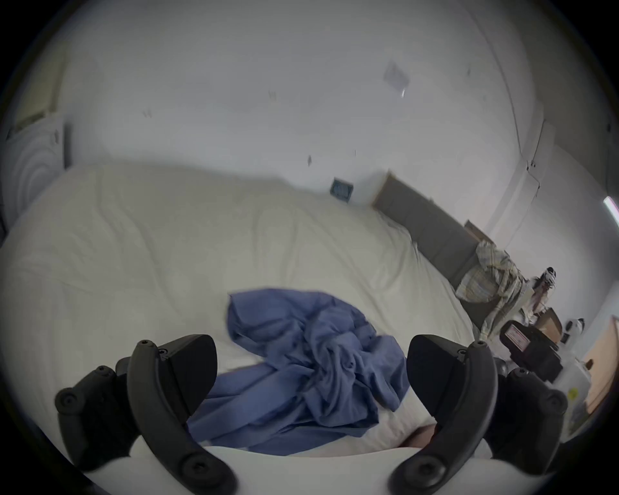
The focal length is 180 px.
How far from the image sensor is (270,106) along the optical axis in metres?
0.757

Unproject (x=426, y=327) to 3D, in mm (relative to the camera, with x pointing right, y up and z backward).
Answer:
(381, -262, -489)

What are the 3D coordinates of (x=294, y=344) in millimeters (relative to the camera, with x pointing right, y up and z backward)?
(-28, -177, -308)

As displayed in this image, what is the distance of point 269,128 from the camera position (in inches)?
32.79

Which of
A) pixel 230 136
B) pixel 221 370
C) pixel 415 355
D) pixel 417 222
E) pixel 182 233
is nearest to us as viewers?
pixel 415 355

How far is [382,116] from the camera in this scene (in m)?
0.949

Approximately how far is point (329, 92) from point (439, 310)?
1203mm

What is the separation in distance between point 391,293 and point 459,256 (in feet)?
1.679

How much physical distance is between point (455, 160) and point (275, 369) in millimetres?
2214

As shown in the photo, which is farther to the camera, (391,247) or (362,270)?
(391,247)

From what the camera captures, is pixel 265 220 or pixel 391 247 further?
pixel 391 247

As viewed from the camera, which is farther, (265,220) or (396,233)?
(396,233)

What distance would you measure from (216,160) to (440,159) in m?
1.834

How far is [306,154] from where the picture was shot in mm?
1000

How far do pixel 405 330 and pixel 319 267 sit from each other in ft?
1.056

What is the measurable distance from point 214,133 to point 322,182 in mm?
732

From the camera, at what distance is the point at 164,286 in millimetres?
284

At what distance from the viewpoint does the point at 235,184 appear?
79.6 centimetres

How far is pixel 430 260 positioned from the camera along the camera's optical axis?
869 mm

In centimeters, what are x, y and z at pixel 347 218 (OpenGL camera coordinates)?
(20.2, 16.2, -96.0)

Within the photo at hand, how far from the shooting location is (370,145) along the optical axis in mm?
1075

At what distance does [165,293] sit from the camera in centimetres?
27.7

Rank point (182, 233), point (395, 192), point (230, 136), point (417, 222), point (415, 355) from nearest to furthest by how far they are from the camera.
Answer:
point (415, 355), point (182, 233), point (230, 136), point (417, 222), point (395, 192)
